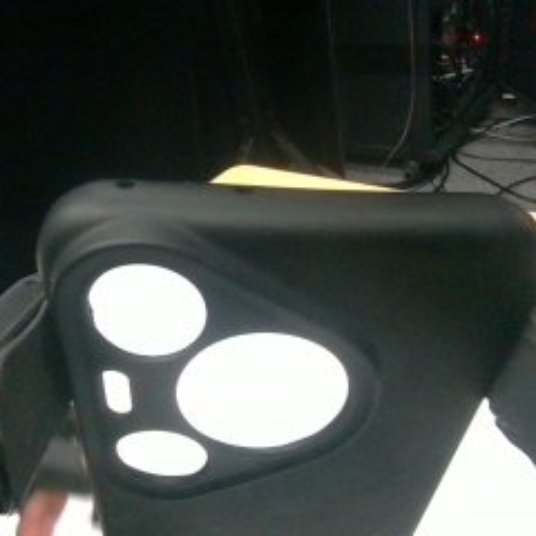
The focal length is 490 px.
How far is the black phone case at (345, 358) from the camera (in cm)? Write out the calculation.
Real size ≈ 7.3 cm
Opposite edges: (65, 358), (503, 358)
Apparent size = 503 - 65 = 438 px
Depth = focal length * real size / apparent size = 490 * 7.3 / 438 = 8.2 cm
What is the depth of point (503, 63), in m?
1.78
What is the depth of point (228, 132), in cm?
162.9
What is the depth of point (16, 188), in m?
1.08
